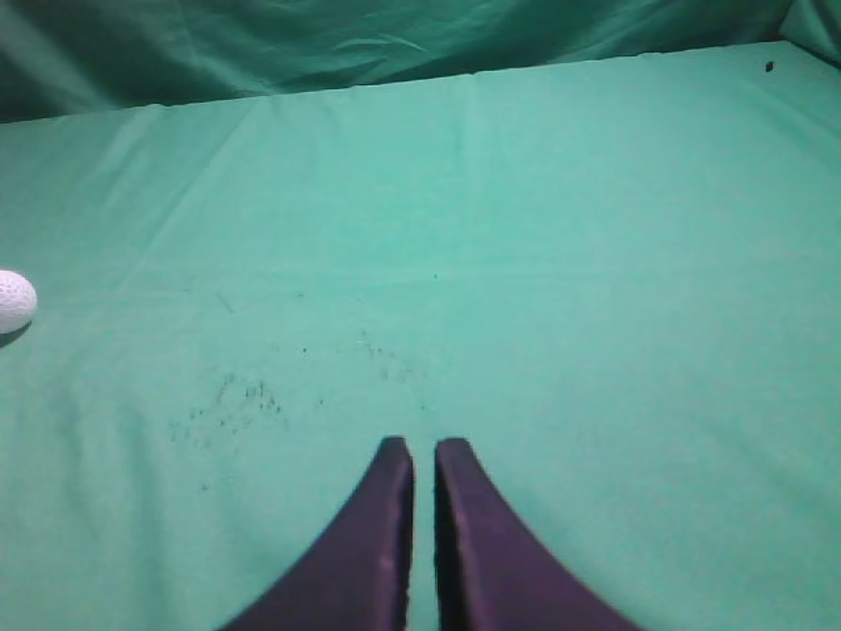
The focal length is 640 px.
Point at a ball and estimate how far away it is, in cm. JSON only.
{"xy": [19, 301], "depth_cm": 40.2}
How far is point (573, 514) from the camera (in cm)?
25.3
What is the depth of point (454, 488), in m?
0.094
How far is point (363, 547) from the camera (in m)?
0.079
